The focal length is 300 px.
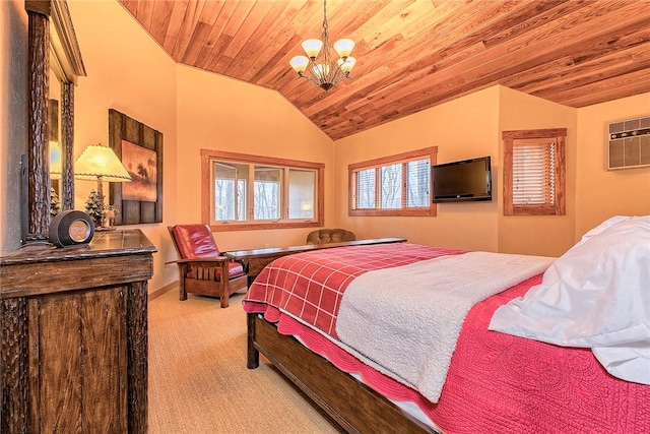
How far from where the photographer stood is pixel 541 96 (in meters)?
4.00

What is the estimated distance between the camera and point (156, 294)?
402cm

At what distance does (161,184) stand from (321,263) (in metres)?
3.45

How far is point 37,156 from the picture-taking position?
1.31m

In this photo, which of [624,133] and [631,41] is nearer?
[631,41]

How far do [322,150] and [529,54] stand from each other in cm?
385

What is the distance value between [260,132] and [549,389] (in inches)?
215

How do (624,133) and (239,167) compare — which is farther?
(239,167)

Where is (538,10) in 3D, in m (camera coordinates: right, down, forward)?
(2.02, -1.95, 2.85)

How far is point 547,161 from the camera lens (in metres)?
4.06

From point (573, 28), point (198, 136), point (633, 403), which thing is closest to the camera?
point (633, 403)

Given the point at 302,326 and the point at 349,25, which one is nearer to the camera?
the point at 302,326

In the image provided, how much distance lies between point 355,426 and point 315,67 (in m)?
2.89

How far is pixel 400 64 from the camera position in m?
3.95

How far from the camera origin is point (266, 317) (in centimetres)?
194

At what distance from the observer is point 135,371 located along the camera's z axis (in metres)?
1.20

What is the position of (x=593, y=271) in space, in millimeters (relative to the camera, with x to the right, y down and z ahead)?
(740, 151, 833)

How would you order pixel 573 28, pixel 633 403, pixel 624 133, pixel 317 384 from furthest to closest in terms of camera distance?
pixel 624 133 > pixel 573 28 > pixel 317 384 > pixel 633 403

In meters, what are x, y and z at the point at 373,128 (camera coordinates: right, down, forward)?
(0.90, -1.65, 5.64)

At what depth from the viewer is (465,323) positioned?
1.00 meters

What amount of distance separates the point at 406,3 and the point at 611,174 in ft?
11.3

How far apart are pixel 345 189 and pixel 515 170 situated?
311 centimetres

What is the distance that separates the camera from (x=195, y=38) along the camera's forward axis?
157 inches
